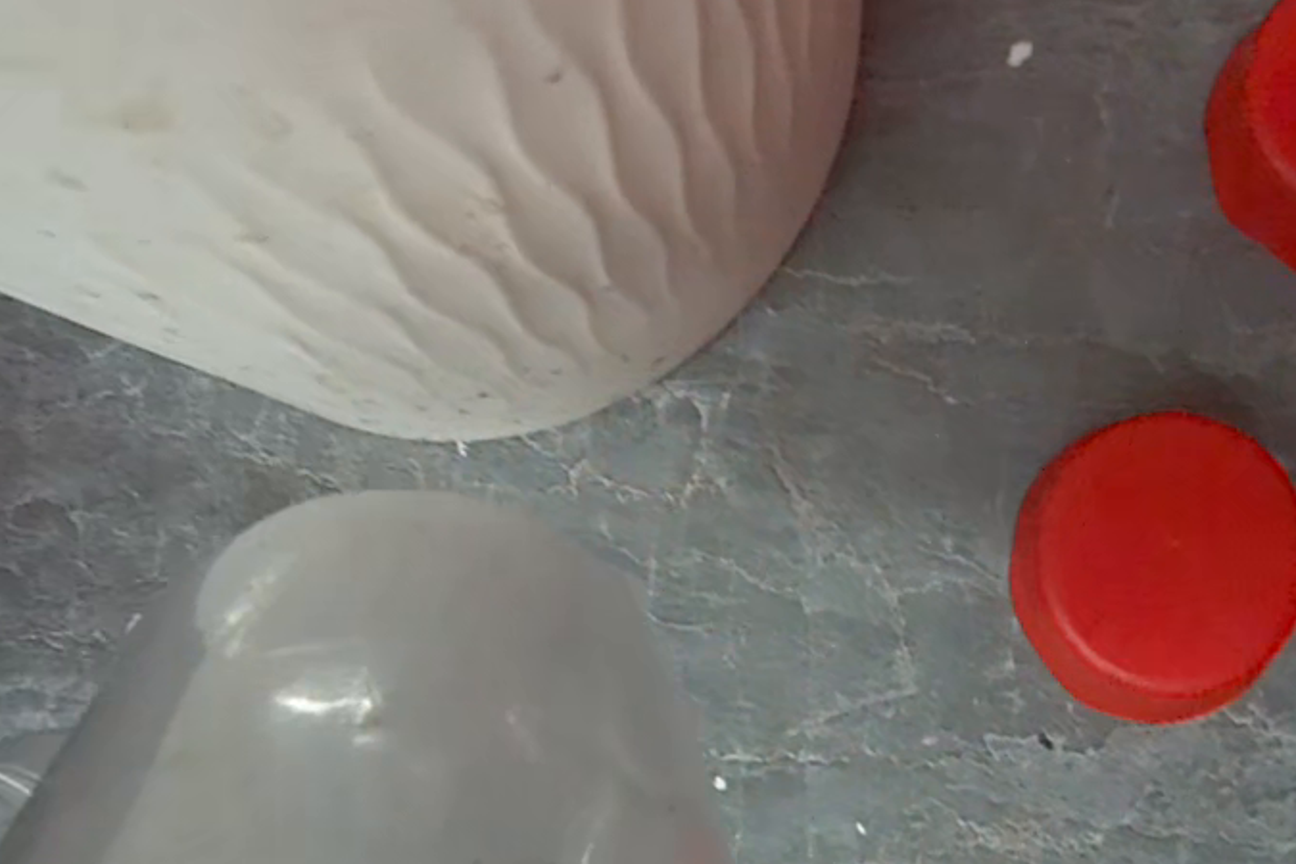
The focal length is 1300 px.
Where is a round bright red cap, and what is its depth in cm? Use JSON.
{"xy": [1162, 536], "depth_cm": 30.4}
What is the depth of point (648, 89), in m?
0.211
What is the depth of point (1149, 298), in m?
0.341
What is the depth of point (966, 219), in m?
0.348
